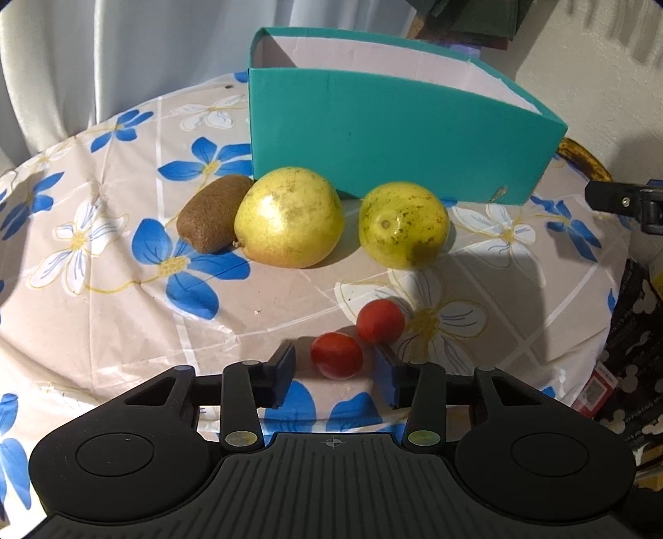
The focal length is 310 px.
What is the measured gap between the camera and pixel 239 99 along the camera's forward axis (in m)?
0.37

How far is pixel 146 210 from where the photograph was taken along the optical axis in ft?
0.74

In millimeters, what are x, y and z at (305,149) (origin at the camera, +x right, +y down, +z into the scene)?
(-18, -89, 208)

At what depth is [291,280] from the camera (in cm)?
20.1

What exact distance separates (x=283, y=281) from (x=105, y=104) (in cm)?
40.6

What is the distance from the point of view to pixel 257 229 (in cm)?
17.0

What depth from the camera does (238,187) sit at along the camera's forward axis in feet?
0.65

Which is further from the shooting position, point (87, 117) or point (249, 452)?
point (87, 117)

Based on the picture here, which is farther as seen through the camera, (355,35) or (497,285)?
(355,35)

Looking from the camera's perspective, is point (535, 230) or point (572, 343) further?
point (535, 230)

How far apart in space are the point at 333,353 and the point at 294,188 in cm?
9.2

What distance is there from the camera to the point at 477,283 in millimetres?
218

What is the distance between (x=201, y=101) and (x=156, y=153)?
0.14 meters

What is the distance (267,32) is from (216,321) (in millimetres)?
326

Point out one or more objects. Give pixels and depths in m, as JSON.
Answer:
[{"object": "large yellow fruit", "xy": [289, 218], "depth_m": 0.167}, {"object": "brown kiwi", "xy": [211, 218], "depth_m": 0.185}, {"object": "teal cardboard box", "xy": [394, 137], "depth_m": 0.209}]

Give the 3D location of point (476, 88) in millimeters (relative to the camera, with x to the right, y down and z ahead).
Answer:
(199, -253, 335)

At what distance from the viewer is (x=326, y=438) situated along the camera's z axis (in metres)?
0.06

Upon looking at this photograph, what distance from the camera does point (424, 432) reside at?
0.207 ft
